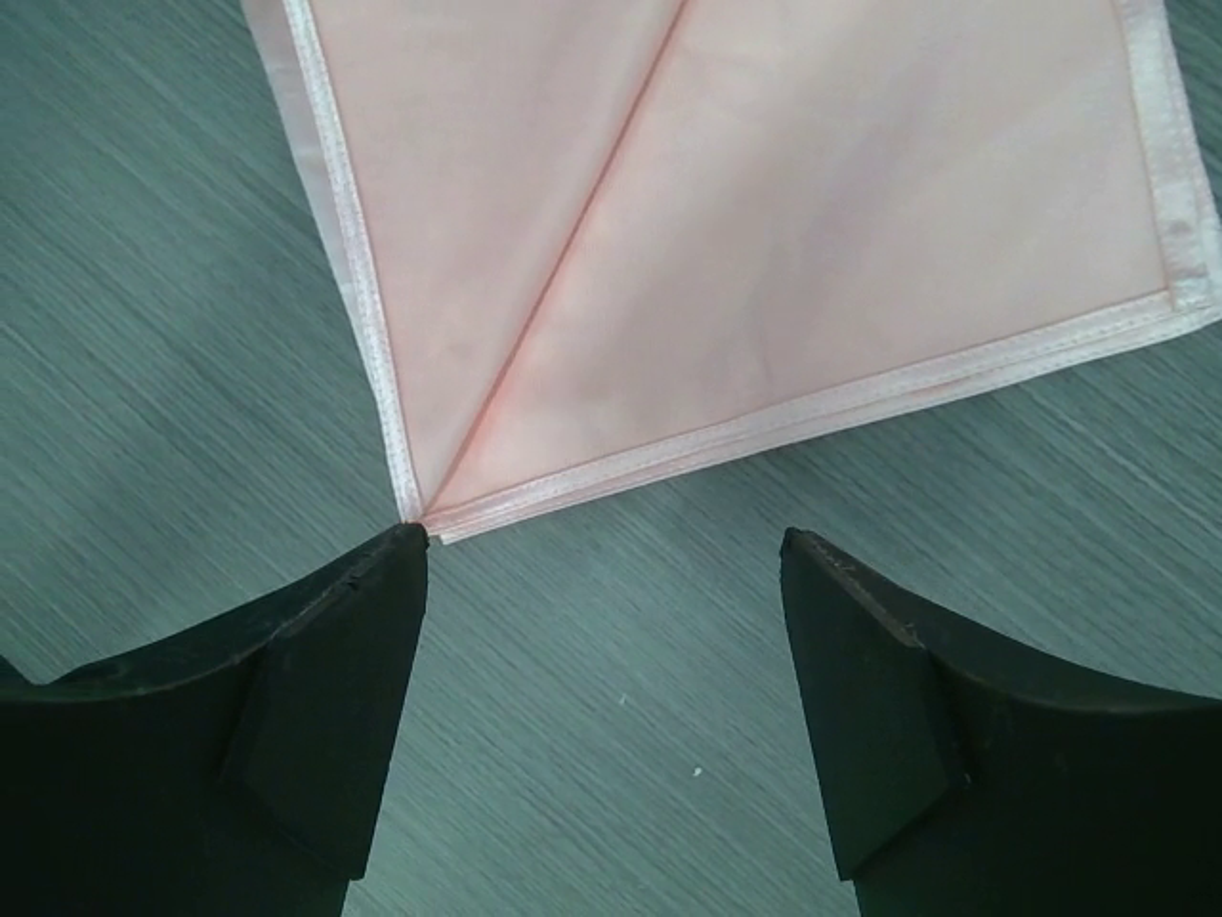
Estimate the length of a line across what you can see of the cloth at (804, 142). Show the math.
True size ≈ 24.7 cm
Opposite edges: (337, 273), (1168, 41)
Size in the image = √((1168 − 337)² + (273 − 41)²) = 863 px
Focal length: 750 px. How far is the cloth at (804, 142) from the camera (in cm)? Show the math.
Depth = focal length × true size / size in the image = 750 × 24.7 / 863 = 21.5 cm
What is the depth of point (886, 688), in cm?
9.4
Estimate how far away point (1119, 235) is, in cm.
19.9
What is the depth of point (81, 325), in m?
0.278
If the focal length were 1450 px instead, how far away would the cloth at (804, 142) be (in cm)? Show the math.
Depth = focal length × true size / size in the image = 1450 × 24.7 / 863 = 41.5 cm
